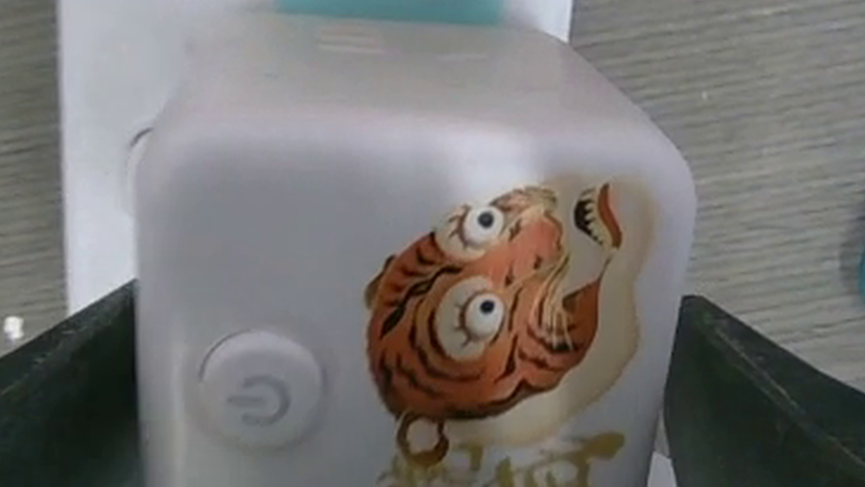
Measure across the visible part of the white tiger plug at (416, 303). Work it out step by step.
True size ≈ 5.4 cm
Opposite edges: (138, 298), (676, 309)
Size in the image = √((676 - 138)² + (309 - 298)²) = 538 px
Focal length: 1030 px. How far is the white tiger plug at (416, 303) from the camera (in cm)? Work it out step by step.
Distance = focal length · true size / size in the image = 1030 · 5.4 / 538 = 10.3 cm
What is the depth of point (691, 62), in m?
0.192
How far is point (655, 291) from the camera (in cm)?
10.4
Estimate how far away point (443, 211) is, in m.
0.099
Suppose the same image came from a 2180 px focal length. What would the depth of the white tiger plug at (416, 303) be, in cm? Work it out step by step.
Distance = focal length · true size / size in the image = 2180 · 5.4 / 538 = 21.9 cm
